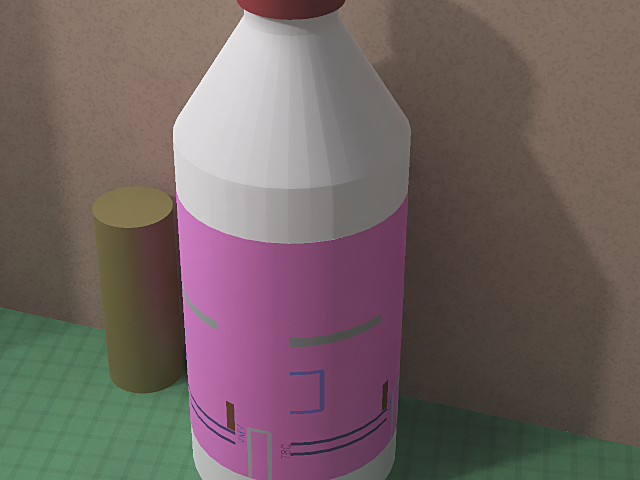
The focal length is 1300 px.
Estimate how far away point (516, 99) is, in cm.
39.3
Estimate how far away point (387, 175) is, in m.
0.362
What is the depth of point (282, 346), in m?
0.379
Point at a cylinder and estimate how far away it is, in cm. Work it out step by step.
Pixel: (139, 287)
Edge pixels: (130, 187), (149, 392)
Apparent size = √((149 - 130)² + (392 - 187)²) = 206 px
True size ≈ 7.5 cm
Distance from the camera = focal length · true size / apparent size = 1300 · 7.5 / 206 = 47.3 cm
